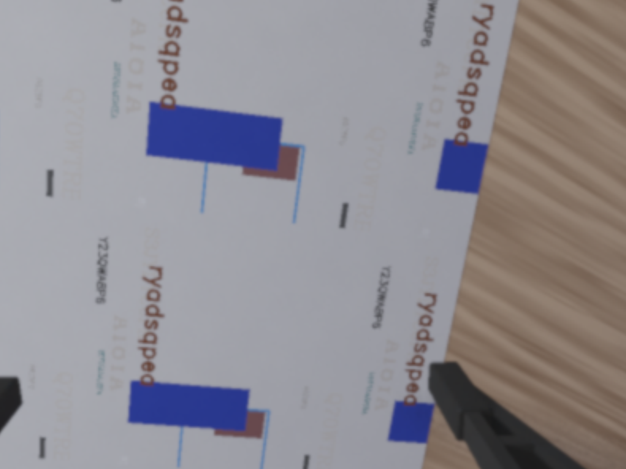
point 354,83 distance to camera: 7.5 in
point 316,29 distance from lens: 7.3 in
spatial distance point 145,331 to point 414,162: 4.2 in
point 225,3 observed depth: 7.1 in
